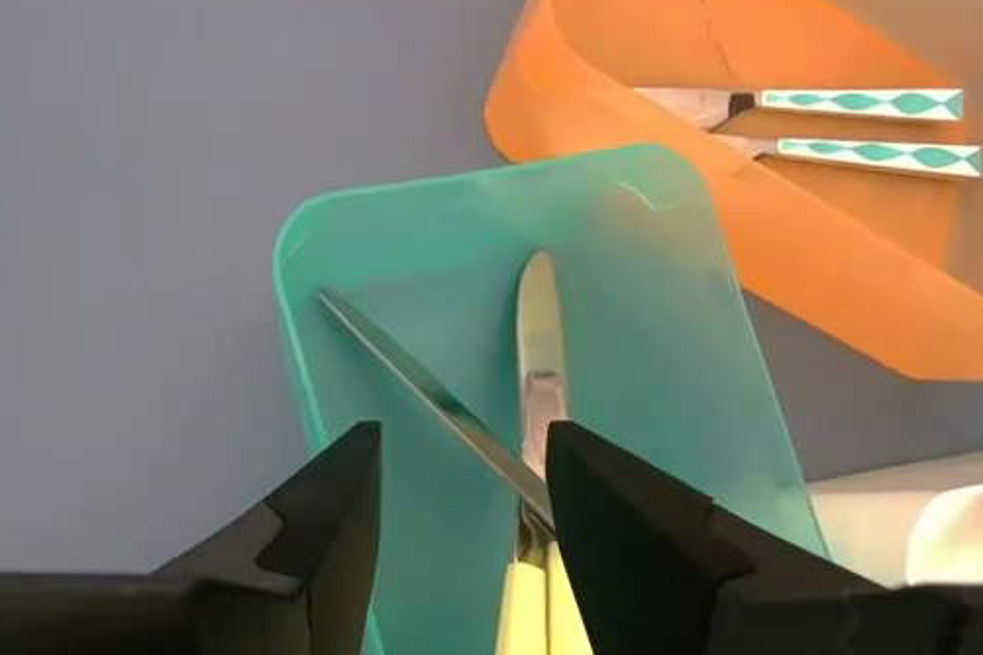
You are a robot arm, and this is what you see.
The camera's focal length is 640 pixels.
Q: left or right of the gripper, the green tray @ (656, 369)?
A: right
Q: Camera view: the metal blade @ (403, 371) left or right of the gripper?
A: left
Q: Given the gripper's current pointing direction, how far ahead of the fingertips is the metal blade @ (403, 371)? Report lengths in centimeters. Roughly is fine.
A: 9 cm
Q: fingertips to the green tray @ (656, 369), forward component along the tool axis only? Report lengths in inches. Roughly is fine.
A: 4 in
